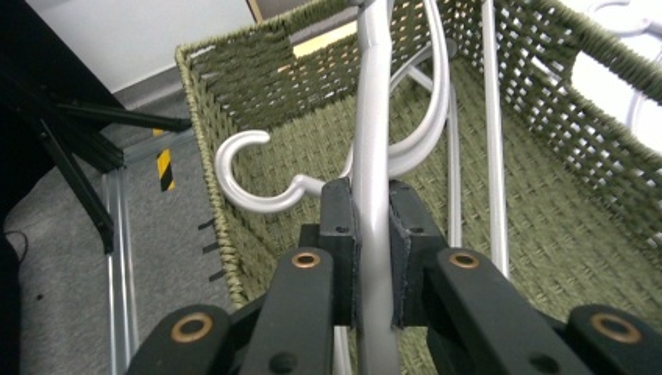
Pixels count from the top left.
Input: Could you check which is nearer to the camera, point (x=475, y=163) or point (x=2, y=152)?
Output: point (x=475, y=163)
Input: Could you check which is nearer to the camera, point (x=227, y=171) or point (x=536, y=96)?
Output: point (x=227, y=171)
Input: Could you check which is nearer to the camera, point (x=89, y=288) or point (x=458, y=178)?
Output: point (x=458, y=178)
